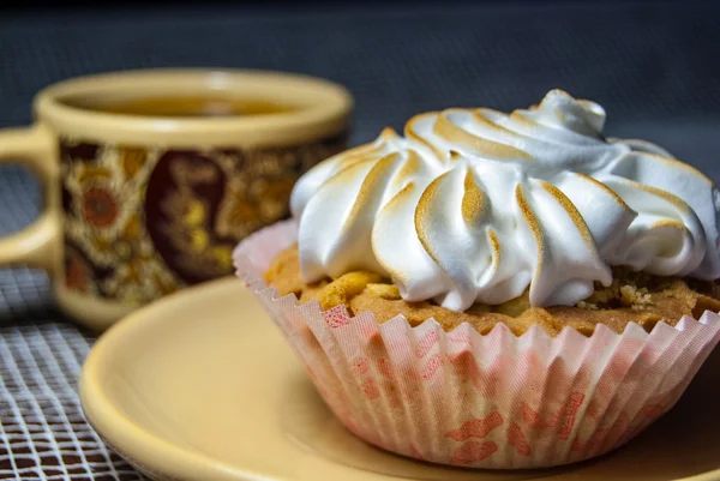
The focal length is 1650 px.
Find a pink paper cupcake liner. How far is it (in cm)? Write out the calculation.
Pixel: (483, 376)
Opposite edges: (285, 336), (673, 404)
Size in the image = √((673 - 285)² + (404 - 336)²) = 394 px
True size ≈ 7.1 cm
Distance = focal length × true size / size in the image = 1650 × 7.1 / 394 = 29.7 cm
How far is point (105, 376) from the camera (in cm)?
31.9
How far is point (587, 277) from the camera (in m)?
0.296
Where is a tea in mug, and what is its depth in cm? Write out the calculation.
Pixel: (185, 106)
Opposite edges: (67, 103), (295, 108)
Size in the image = √((295 - 67)² + (108 - 103)²) = 228 px
True size ≈ 5.7 cm
Distance = focal length × true size / size in the image = 1650 × 5.7 / 228 = 41.2 cm
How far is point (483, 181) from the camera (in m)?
0.304
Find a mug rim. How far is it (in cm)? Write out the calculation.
Pixel: (195, 131)
Opposite edges: (34, 107), (351, 107)
Size in the image = 351 - 34 = 317 px
True size ≈ 7.3 cm
Distance = focal length × true size / size in the image = 1650 × 7.3 / 317 = 38.0 cm
